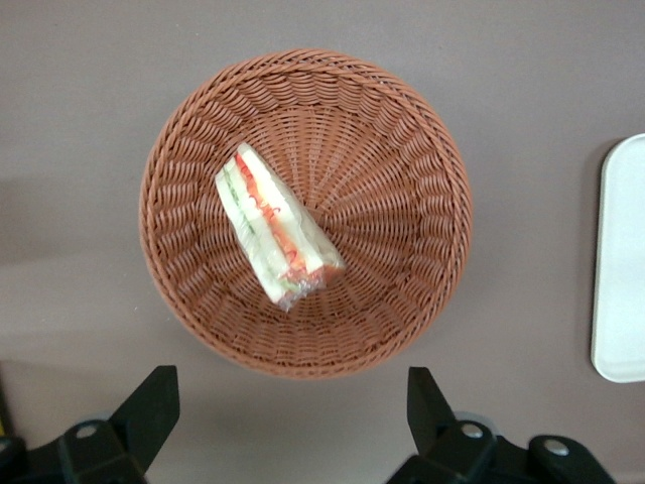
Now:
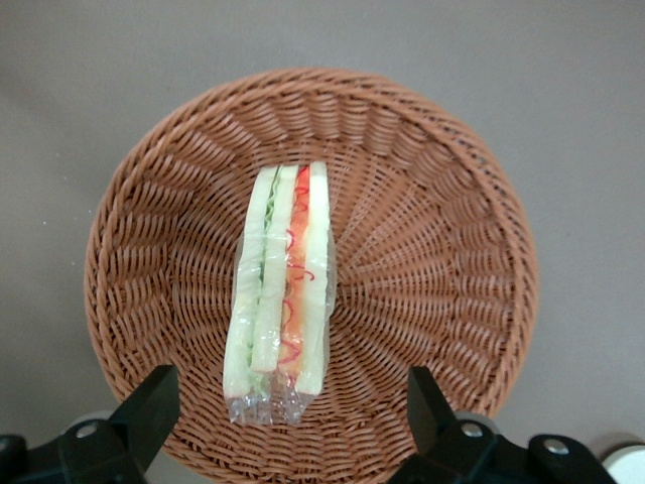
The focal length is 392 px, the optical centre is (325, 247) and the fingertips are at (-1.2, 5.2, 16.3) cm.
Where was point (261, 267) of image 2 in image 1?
[248, 226]
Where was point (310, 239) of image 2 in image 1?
[263, 189]
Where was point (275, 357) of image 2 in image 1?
[285, 263]
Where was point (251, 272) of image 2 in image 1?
[245, 233]
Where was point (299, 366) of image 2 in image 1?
[301, 256]
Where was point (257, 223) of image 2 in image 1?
[232, 206]
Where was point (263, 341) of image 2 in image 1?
[274, 260]
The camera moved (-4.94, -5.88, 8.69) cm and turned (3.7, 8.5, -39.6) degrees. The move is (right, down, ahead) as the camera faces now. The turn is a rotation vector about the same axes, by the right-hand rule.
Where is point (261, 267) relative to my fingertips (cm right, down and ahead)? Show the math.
Same point in image 1: (248, 226)
Lens distortion: small
Corrected for the turn = (248, 226) rotated by (-3.7, -8.5, 39.6) degrees = (215, 184)
Shift in y = 184 - 267 = -83 px
Pixels from centre = 184 - 247 = -63 px
Depth = (focal length * move down - pixels from centre * move ahead) / shift = (392 * (-5.88) - (-63) * 8.69) / (-83) = (-2304.96 - (-547.47)) / (-83) = -1757.49 / (-83) = 21.2 cm
Right of the camera = (x - centre x) * depth / focal length = (261 - 325) * 21.2 / 392 = -3.5 cm
Down from the camera = (y - centre y) * depth / focal length = (267 - 247) * 21.2 / 392 = 1.1 cm
From the fingertips = (right, down, depth) - fingertips = (-3.5, 1.1, 21.2) - (-1.2, 5.2, 16.3) = (-2.3, -4.1, 4.9) cm
Would closing now pinch that exact spot? no
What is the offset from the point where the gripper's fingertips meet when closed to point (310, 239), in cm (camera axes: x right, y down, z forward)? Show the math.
Same point in image 1: (263, 189)
Lens distortion: small
Corrected for the turn = (263, 189) rotated by (-3.7, -8.5, 39.6) degrees = (252, 166)
Shift in y = 166 - 239 = -73 px
Pixels from centre = 166 - 247 = -81 px
Depth = (focal length * move down - pixels from centre * move ahead) / shift = (392 * (-5.88) - (-81) * 8.69) / (-73) = (-2304.96 - (-703.89)) / (-73) = -1601.07 / (-73) = 21.9 cm
Right of the camera = (x - centre x) * depth / focal length = (310 - 325) * 21.9 / 392 = -0.8 cm
Down from the camera = (y - centre y) * depth / focal length = (239 - 247) * 21.9 / 392 = -0.4 cm
From the fingertips = (right, down, depth) - fingertips = (-0.8, -0.4, 21.9) - (-1.2, 5.2, 16.3) = (0.4, -5.6, 5.6) cm
Would closing now pinch that exact spot? no
